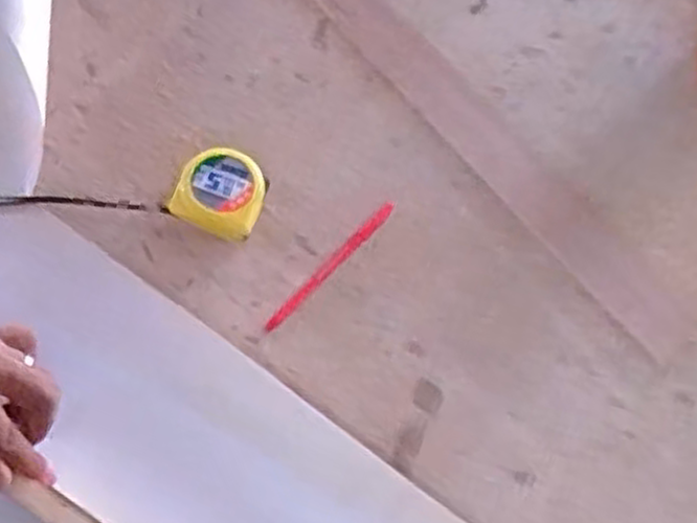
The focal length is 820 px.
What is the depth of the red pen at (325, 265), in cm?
62.8
